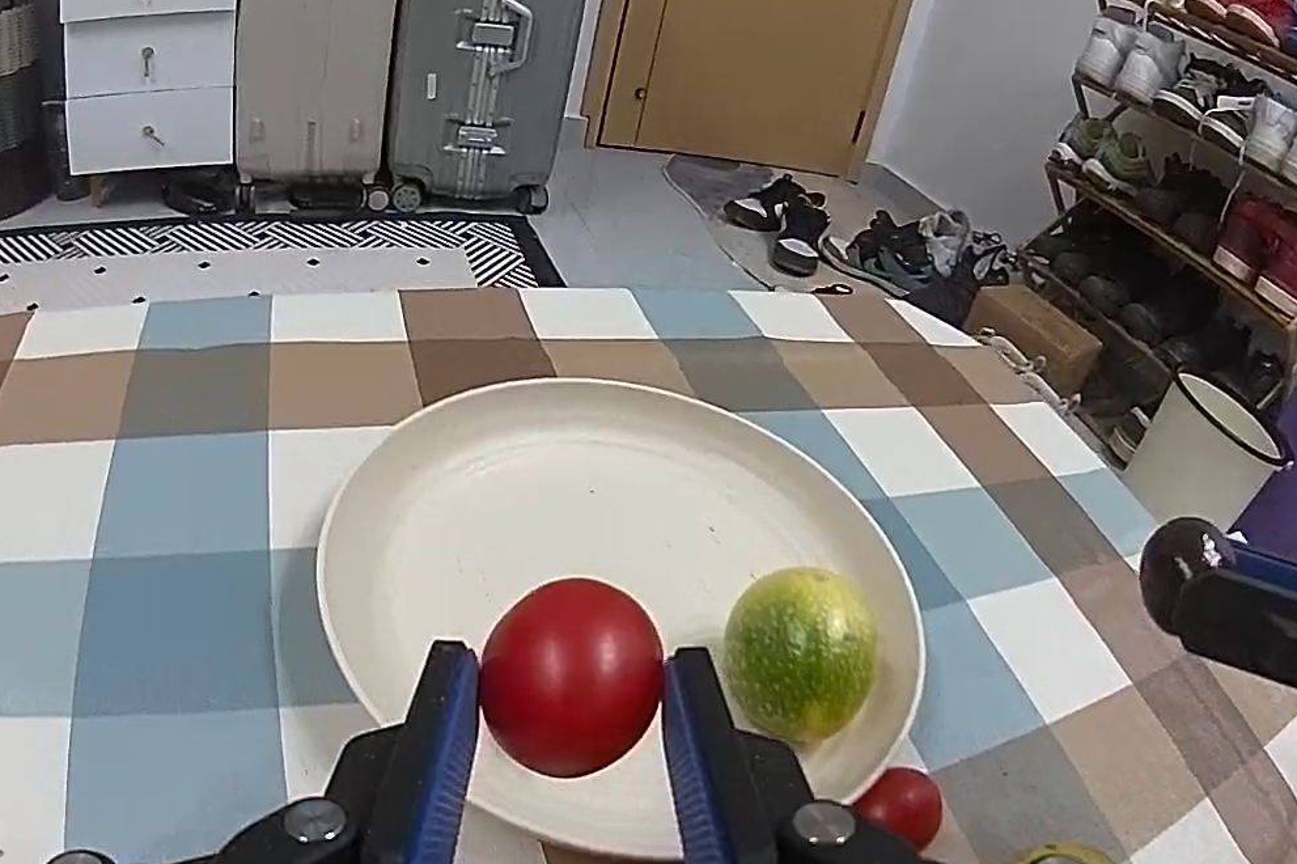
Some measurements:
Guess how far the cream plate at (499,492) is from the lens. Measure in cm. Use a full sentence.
The range from the camera to the cream plate at (499,492) is 29.9cm.
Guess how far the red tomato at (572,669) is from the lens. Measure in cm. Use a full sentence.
The range from the camera to the red tomato at (572,669) is 11.7cm.
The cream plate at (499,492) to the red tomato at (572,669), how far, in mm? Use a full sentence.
The red tomato at (572,669) lies at a distance from the cream plate at (499,492) of about 185mm.
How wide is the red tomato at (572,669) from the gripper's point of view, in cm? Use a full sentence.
Side to side, the width of the red tomato at (572,669) is about 3.1cm.
